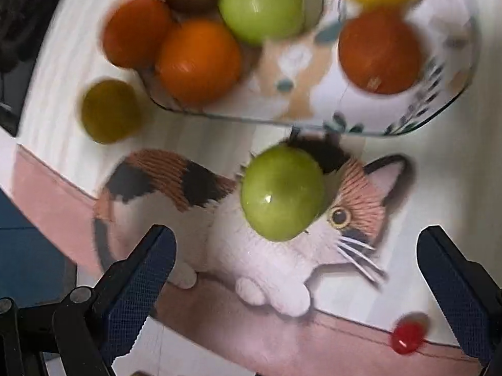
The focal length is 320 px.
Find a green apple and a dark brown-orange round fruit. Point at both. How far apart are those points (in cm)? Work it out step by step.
Green apple: pixel (281, 186), depth ≈ 18.0 cm
Dark brown-orange round fruit: pixel (380, 52), depth ≈ 16.8 cm
Gap across the image ≈ 9.4 cm
Depth gap = 18.0 - 16.8 = 1.2 cm
Total distance = √(gap across the image² + depth gap²) = √(9.4² + 1.2²) = 9.5 cm
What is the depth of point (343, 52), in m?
0.180
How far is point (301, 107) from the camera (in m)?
0.218
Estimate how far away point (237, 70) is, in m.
0.220
